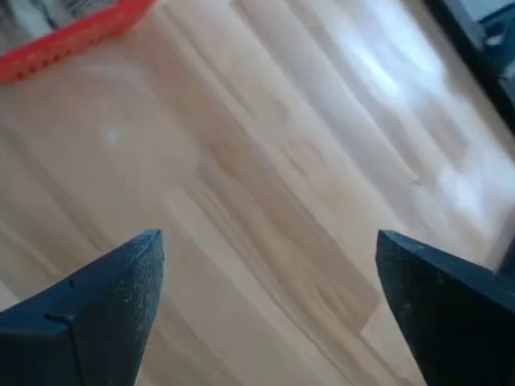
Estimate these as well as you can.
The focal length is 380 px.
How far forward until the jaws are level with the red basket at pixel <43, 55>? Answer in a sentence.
In the pointing direction, the distance still to close between the jaws and the red basket at pixel <43, 55> is 9.8 centimeters.
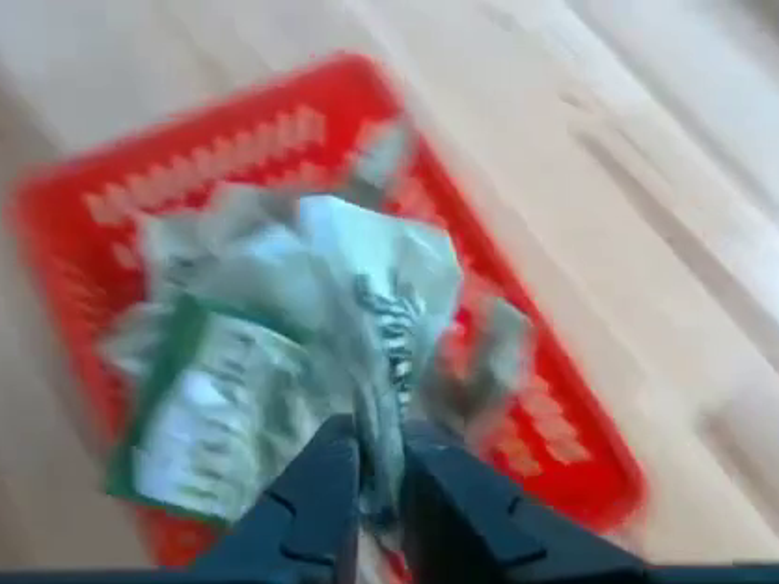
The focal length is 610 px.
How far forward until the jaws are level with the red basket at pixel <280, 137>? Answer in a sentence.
In the pointing direction, the distance still to close between the jaws and the red basket at pixel <280, 137> is 10.7 centimeters.
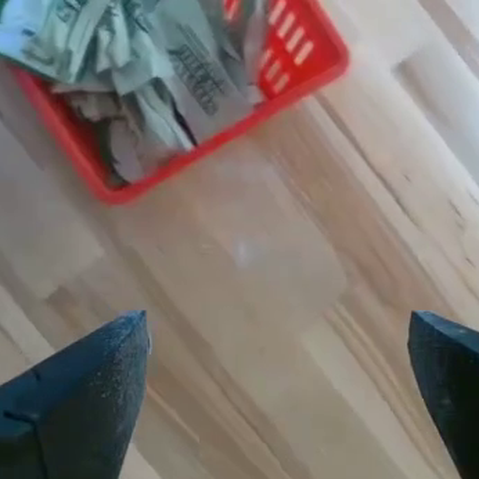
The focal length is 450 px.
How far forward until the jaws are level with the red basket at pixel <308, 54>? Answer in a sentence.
In the pointing direction, the distance still to close between the jaws and the red basket at pixel <308, 54> is 11.0 centimeters.
